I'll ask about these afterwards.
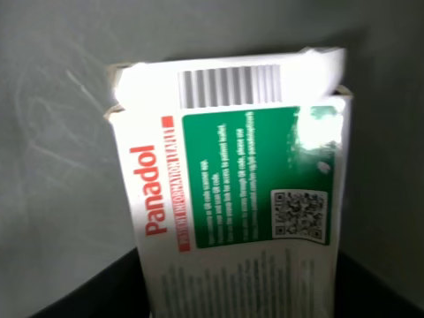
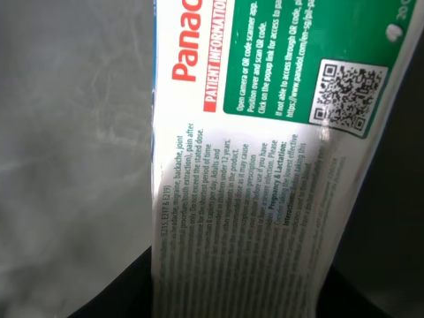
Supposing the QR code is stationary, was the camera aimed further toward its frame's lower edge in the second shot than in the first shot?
yes
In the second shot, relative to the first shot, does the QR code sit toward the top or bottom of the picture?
top
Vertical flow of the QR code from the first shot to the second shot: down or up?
up
